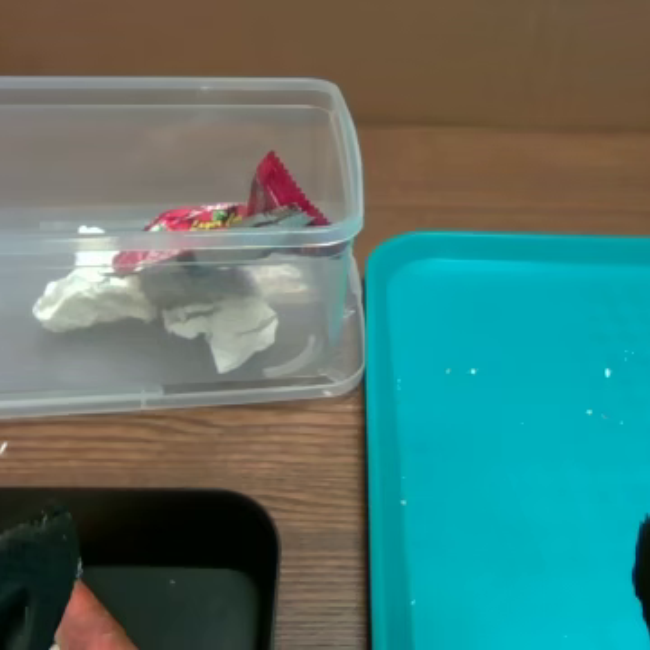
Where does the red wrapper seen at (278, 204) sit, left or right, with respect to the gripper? The red wrapper seen at (278, 204)? left.
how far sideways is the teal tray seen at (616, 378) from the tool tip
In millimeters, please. Looks like 144 millimeters to the right.
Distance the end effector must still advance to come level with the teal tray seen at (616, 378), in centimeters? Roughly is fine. 21 centimeters or so.
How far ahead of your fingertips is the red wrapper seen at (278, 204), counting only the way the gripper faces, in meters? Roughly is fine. Estimated 0.17 meters.
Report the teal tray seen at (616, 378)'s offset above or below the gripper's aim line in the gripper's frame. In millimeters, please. It's 98 millimeters down in the gripper's frame.
